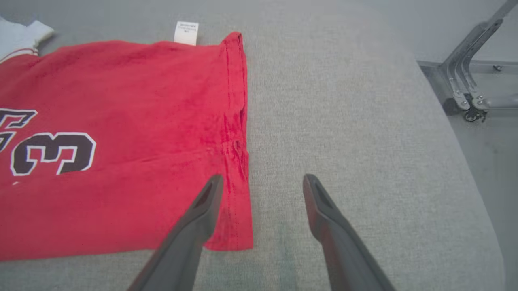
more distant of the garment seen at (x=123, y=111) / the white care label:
the white care label
